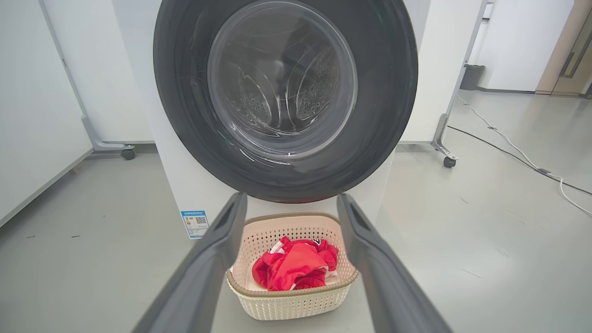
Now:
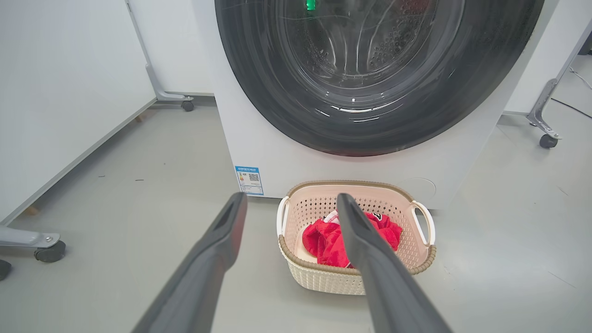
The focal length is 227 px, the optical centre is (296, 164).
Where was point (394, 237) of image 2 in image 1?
[332, 257]
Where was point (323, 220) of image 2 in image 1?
[270, 251]
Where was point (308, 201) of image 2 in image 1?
[254, 236]
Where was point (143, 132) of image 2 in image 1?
[77, 185]
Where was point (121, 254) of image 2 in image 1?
[58, 321]
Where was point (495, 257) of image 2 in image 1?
[416, 263]
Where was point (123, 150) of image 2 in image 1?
[54, 207]
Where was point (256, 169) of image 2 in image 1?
[202, 212]
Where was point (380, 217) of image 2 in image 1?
[319, 242]
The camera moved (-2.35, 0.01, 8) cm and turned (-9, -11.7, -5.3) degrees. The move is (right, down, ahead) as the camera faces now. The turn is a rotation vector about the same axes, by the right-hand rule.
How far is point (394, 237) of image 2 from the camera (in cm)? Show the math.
In image 1: (332, 257)
Lens distortion: small
Without the rotation = (332, 257) rotated by (9, 11.7, 5.3) degrees = (371, 226)
Parallax in x = 371 - 394 = -23 px
Pixels from centre = 371 - 296 = 75 px
Depth = (focal length * move right - pixels from centre * move ahead) / parallax = (227 * (-2.35) - 75 * 8) / (-23) = (-533.45 - 600) / (-23) = -1133.45 / (-23) = 49.3 cm
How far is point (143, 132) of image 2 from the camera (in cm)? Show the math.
In image 1: (77, 185)
Lens distortion: too large to triangulate
Estimated depth: about 107.7 cm
